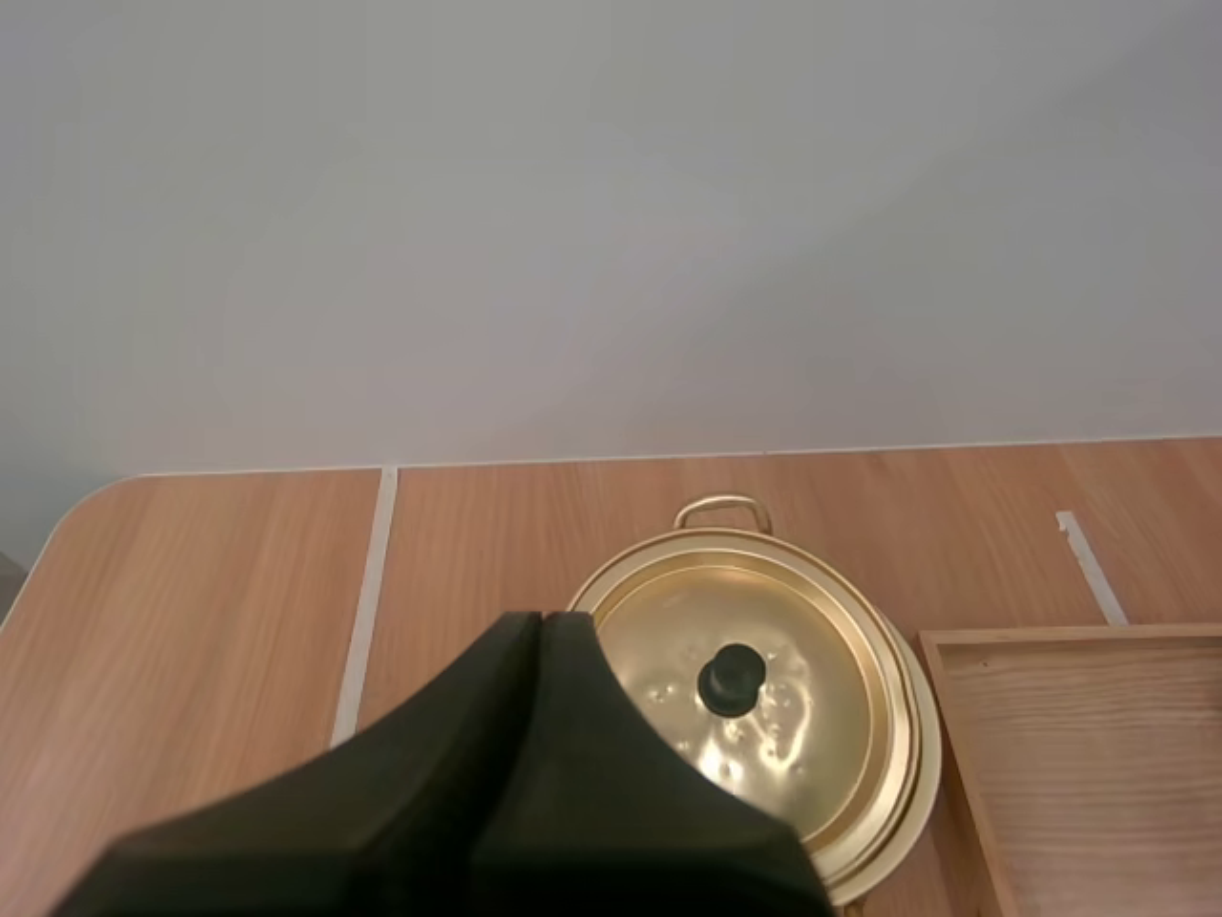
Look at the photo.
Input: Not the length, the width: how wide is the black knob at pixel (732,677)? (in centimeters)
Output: Approx. 3.3 cm
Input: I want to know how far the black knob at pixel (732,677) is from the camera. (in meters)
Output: Approx. 0.315 m
